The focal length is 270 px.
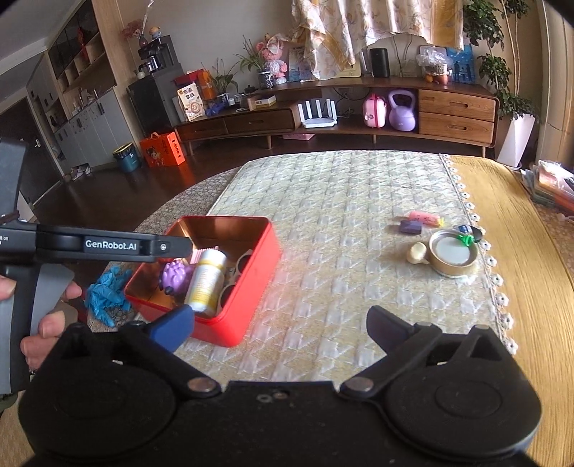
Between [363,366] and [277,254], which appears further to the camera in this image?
[277,254]

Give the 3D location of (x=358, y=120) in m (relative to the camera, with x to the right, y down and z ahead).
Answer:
(0.529, -0.853, 1.647)

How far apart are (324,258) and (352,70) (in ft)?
5.486

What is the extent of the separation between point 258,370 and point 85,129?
3.969m

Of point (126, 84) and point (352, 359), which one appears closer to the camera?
point (352, 359)

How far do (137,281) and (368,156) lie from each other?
1.827 feet

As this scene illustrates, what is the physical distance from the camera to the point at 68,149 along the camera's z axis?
3207 mm

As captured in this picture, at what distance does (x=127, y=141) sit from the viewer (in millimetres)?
2495

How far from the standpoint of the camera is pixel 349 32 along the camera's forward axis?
1.265 metres

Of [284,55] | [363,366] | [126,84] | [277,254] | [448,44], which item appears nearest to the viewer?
[363,366]

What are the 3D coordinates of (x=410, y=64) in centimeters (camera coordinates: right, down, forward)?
(86.9, -122.0, 135.3)

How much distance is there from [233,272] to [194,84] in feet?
7.316

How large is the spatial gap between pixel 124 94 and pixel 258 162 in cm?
257.3

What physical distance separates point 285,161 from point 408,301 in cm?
44.7

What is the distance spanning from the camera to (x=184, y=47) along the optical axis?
1.831m

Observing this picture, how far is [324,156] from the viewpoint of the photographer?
621 mm

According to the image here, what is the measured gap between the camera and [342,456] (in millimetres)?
36

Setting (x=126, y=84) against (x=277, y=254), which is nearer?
(x=277, y=254)

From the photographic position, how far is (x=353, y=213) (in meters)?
0.452

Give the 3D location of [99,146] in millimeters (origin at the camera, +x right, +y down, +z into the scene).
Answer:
(-2423, -1316, 2772)

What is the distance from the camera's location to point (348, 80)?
1.480 metres

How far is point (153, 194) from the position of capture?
1918mm

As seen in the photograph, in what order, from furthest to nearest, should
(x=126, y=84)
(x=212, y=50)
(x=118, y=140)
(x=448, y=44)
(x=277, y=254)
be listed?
(x=118, y=140) → (x=126, y=84) → (x=212, y=50) → (x=448, y=44) → (x=277, y=254)
